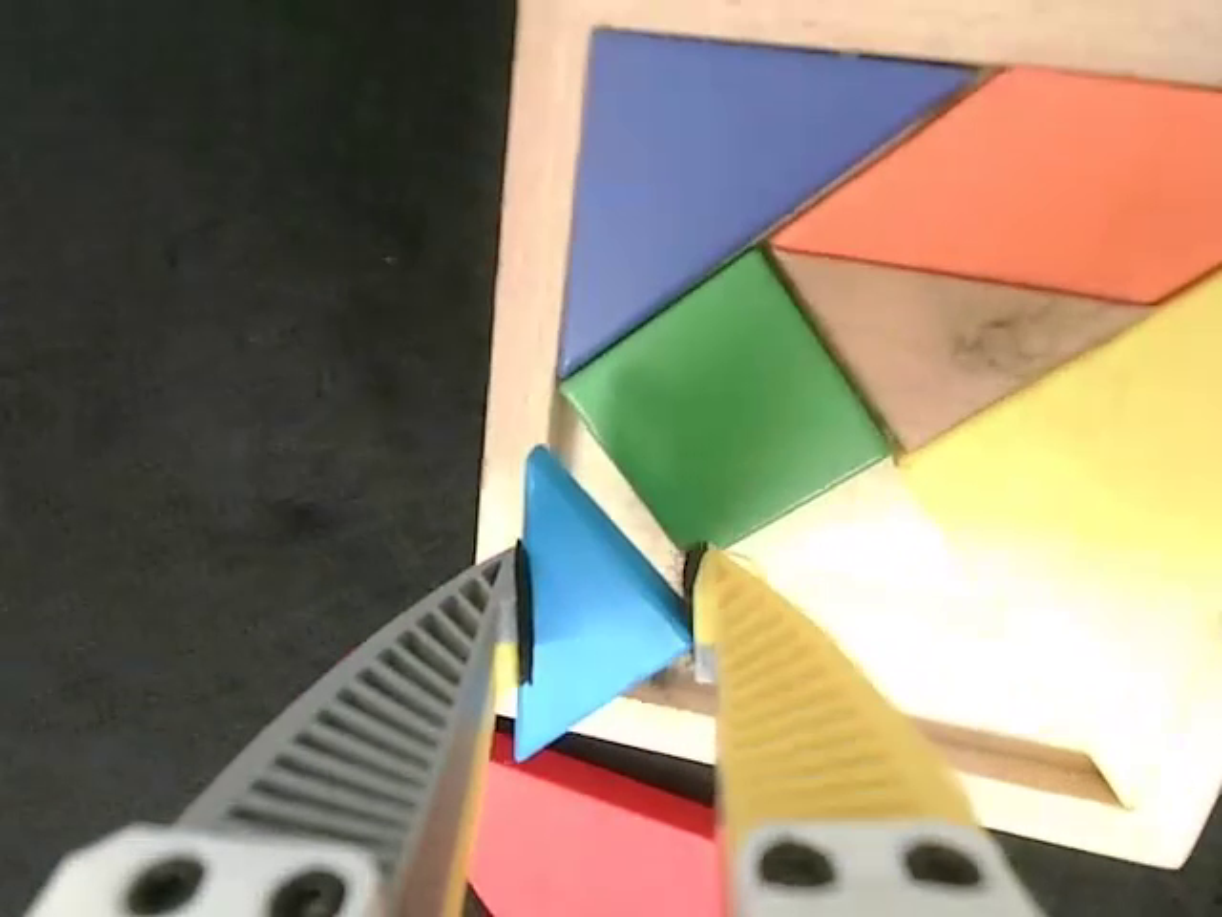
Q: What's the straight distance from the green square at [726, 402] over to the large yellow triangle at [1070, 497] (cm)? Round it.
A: About 5 centimeters
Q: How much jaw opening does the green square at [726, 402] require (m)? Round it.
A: About 0.04 meters
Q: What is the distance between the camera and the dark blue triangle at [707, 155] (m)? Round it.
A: About 0.12 meters
